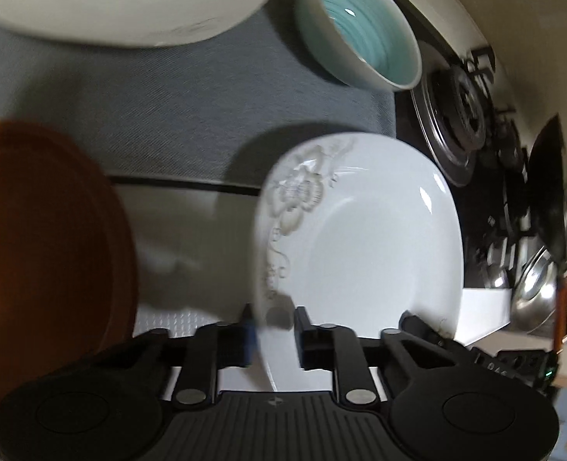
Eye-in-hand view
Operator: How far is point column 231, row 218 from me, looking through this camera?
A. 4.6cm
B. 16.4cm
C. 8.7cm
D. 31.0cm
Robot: B
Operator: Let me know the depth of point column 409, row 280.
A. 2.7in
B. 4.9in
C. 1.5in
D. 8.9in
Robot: D
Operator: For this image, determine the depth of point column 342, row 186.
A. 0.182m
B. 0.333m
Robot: A
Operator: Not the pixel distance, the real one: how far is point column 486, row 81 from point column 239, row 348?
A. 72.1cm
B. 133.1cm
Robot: A
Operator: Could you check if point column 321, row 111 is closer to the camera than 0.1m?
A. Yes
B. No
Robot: B
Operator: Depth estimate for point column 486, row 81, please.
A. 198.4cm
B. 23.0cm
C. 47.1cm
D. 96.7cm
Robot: C
